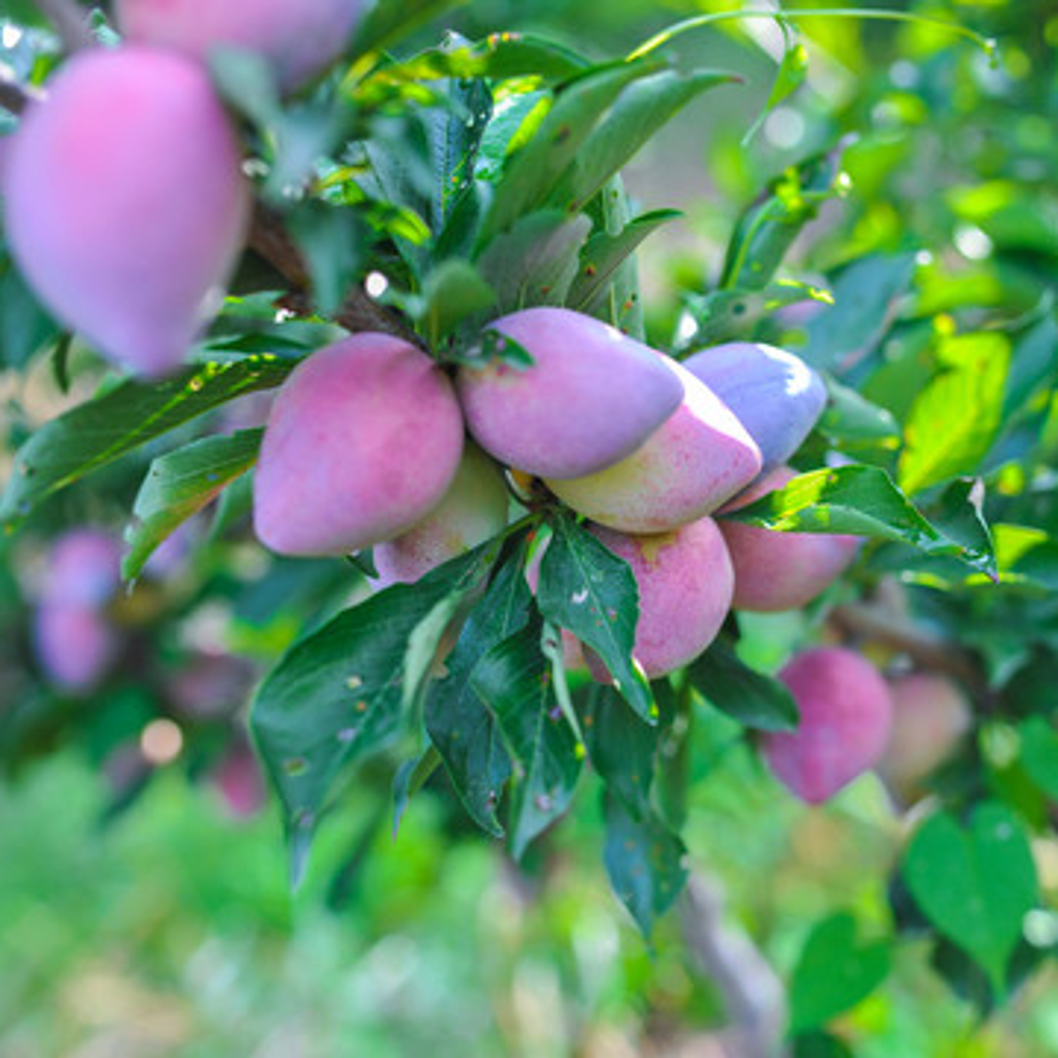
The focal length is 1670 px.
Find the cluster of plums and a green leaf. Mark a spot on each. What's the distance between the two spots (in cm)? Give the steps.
Cluster of plums: at (562, 439), depth ≈ 33.4 cm
Green leaf: at (351, 689), depth ≈ 34.6 cm
Offset across the image ≈ 6.8 cm
Depth offset = 34.6 - 33.4 = 1.2 cm
Total distance = √(offset across the image² + depth offset²) = √(6.8² + 1.2²) = 6.9 cm
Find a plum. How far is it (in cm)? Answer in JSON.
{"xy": [127, 204], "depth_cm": 27.6}
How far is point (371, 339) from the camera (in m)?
0.343
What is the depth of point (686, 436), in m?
0.350
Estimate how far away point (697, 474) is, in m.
0.351
